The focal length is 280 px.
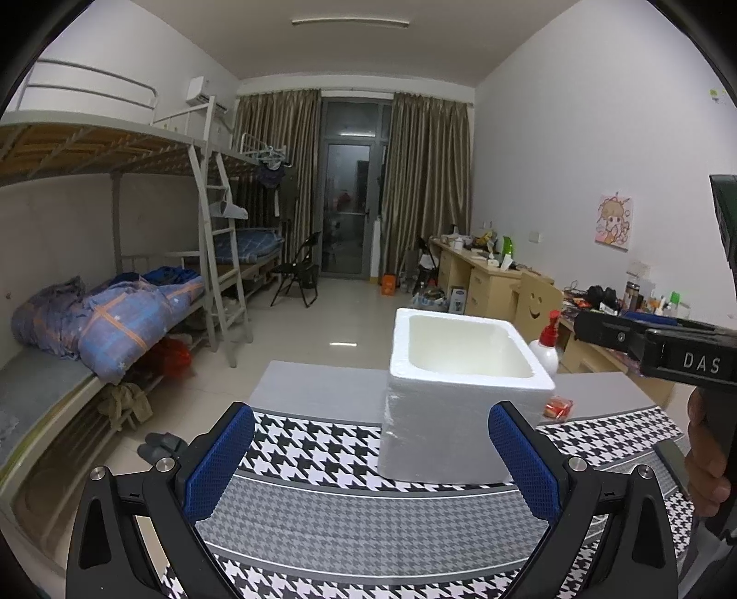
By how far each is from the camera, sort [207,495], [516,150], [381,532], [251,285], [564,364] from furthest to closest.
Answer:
[251,285]
[516,150]
[564,364]
[381,532]
[207,495]

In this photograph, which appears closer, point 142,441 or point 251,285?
point 142,441

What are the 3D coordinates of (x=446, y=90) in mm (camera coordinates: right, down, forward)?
(1045, -3195, 2873)

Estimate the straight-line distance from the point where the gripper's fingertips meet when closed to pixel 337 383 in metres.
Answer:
0.382

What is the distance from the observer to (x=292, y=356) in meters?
1.997

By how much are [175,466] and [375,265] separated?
3942 mm

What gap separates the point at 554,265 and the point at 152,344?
8.191ft

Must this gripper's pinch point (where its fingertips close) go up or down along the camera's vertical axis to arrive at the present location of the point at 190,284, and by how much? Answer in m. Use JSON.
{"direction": "up", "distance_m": 0.259}

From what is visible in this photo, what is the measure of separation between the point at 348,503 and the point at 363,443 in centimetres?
10.3

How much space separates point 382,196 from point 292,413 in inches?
143.34

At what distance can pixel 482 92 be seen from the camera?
2.659m

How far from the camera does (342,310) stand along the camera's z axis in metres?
2.913

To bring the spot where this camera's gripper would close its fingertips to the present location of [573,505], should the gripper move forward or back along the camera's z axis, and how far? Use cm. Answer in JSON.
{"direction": "back", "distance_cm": 8.2}

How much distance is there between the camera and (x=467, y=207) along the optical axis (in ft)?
11.378

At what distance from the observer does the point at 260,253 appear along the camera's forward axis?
114.69 inches

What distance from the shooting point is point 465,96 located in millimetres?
2897

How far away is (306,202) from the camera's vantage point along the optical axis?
3449 mm

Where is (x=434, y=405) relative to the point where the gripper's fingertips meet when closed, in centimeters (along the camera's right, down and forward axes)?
(6.0, 4.5, 12.7)

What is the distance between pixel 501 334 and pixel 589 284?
1.576m

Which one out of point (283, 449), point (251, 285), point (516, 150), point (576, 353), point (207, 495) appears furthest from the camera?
point (251, 285)

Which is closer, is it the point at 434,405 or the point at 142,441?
the point at 434,405

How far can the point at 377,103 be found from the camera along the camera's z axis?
309.6 cm

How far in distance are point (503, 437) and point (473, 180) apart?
13.203 ft

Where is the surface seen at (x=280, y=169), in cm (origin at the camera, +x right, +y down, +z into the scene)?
(-91.9, -154.6, 250.0)

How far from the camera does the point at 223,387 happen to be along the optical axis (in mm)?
1548

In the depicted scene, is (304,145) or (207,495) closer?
(207,495)

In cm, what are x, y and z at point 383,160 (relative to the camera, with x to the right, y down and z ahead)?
(16.7, -218.6, 342.4)
